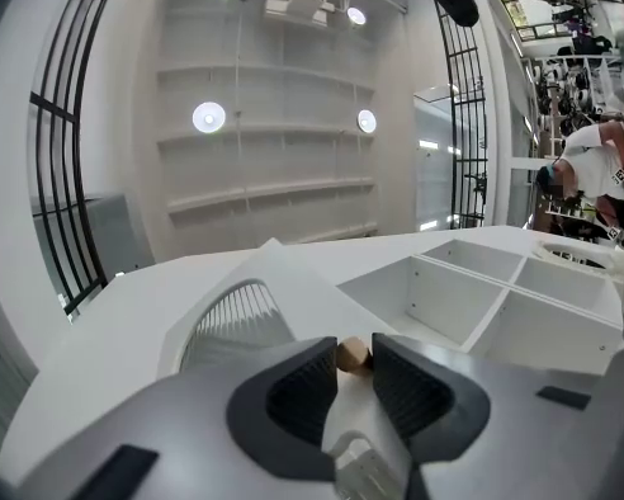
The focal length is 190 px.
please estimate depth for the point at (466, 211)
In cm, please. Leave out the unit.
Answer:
380.5
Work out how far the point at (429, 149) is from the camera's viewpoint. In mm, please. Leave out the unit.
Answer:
4531
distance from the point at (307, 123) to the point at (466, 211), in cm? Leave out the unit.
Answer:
448.2
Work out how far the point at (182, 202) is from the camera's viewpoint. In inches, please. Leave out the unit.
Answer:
138.9
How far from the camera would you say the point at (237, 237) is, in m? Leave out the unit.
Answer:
4.206
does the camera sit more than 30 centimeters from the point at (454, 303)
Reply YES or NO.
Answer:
YES
